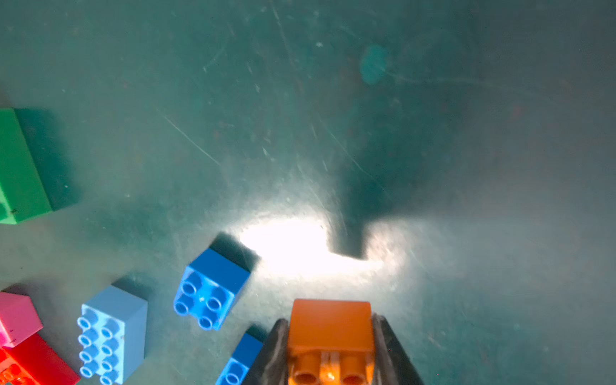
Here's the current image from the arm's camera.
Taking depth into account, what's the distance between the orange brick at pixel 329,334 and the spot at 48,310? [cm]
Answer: About 27.7cm apart.
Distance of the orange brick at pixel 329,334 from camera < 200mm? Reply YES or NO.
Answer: YES
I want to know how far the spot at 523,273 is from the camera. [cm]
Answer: Estimated at 11.8cm.
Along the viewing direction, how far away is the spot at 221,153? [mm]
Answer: I'd estimate 140mm.
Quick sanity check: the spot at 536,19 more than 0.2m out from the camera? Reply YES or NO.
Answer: NO
